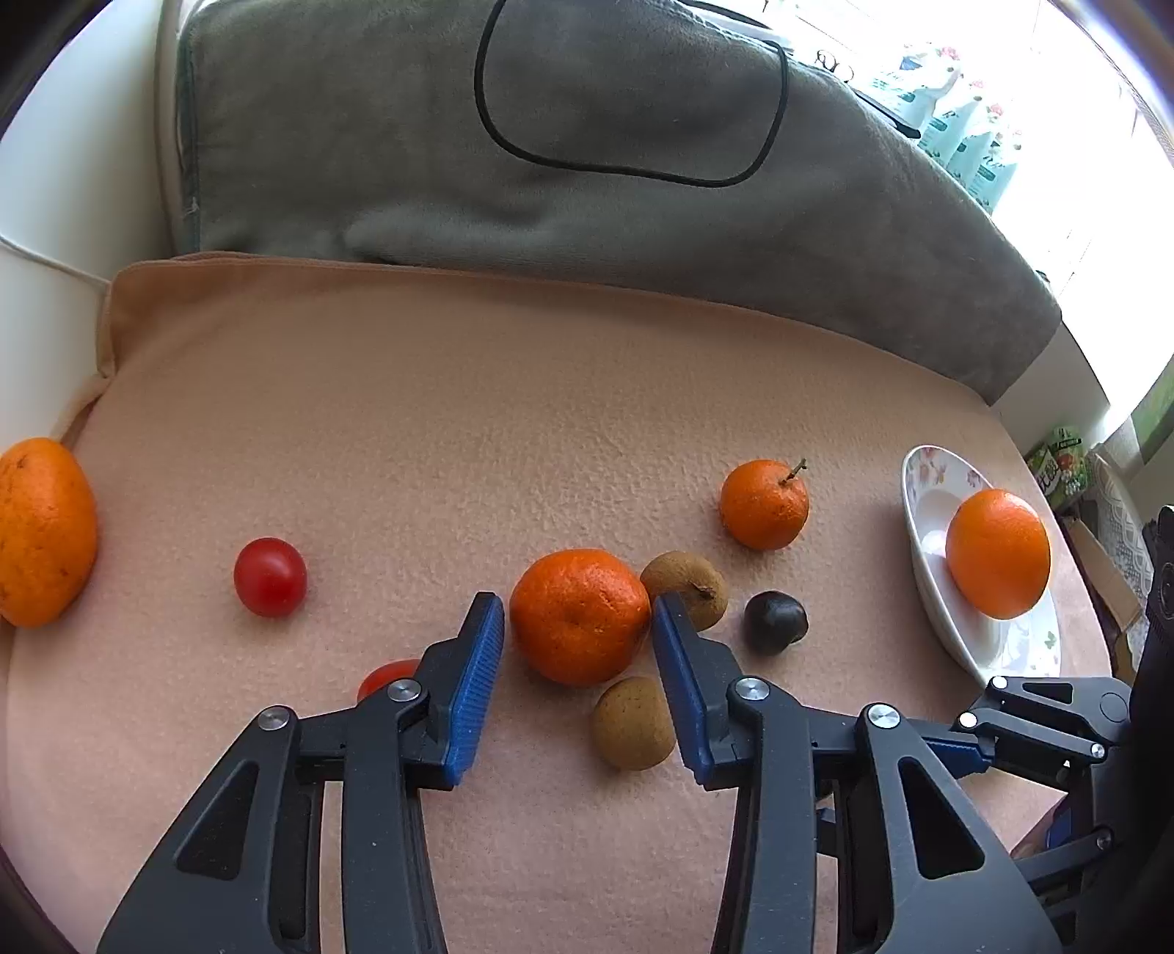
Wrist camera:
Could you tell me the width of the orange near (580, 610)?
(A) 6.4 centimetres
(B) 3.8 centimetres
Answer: B
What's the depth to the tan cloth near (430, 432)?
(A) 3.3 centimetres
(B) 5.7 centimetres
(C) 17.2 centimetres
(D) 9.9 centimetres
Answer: C
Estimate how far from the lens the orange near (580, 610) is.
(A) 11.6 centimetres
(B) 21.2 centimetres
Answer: A
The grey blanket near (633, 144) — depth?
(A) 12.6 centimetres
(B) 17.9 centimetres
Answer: B
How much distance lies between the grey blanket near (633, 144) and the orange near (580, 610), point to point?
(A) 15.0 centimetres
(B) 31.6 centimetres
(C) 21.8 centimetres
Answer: C
